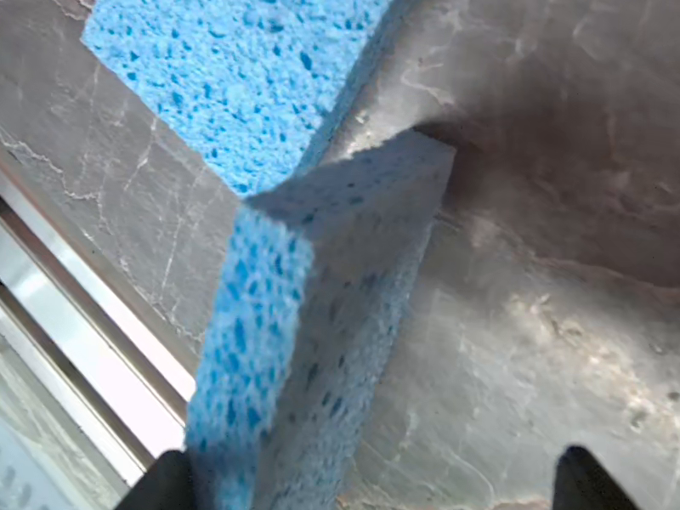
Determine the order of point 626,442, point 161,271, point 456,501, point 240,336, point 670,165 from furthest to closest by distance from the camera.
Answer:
point 161,271
point 456,501
point 626,442
point 670,165
point 240,336

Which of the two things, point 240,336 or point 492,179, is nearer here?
point 240,336

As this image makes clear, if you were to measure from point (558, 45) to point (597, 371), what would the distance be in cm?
7.3

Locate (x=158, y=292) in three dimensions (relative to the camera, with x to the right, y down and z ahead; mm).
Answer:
(-60, 10, 197)

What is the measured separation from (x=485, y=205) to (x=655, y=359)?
0.164ft

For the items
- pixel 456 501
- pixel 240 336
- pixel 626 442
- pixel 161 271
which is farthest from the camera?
pixel 161 271

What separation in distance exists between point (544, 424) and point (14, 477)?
0.221m

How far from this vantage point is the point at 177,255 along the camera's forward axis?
0.189m

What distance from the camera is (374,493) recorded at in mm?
180

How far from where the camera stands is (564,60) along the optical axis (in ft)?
0.398

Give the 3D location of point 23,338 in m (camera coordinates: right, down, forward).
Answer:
(-0.123, 0.028, 0.236)

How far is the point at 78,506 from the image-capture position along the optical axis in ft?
0.805

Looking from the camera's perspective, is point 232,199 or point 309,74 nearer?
point 309,74

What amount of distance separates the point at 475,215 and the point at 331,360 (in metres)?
0.058

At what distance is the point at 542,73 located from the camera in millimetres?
124

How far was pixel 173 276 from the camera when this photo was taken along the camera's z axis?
19.2cm

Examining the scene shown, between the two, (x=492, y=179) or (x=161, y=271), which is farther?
(x=161, y=271)

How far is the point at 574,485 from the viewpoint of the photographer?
0.091 meters

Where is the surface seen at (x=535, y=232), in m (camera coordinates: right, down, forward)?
(0.047, -0.006, 0.136)

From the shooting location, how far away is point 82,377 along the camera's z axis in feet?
0.753

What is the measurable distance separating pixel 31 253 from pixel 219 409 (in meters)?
0.163

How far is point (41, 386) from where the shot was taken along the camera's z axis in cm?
24.0

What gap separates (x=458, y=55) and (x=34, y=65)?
148 millimetres
